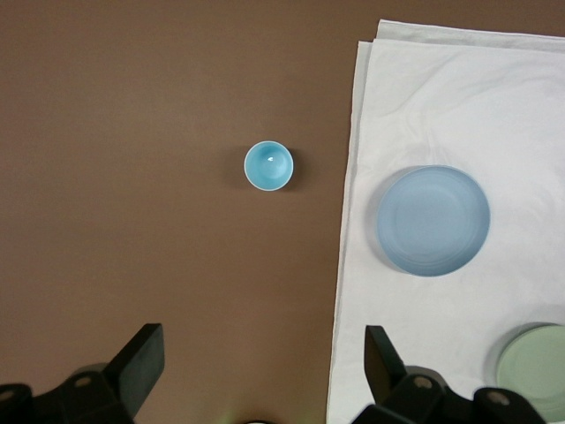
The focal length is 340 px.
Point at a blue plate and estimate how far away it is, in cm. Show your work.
Pixel: (434, 212)
Edges: (377, 221), (489, 221)
Span in the image = 489 - 377 = 112 px
True span: about 19.8 cm
Distance from the camera = focal length * true span / span in the image = 340 * 19.8 / 112 = 60.1 cm
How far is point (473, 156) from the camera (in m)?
0.594
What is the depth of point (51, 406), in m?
0.100
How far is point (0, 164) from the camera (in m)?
0.627
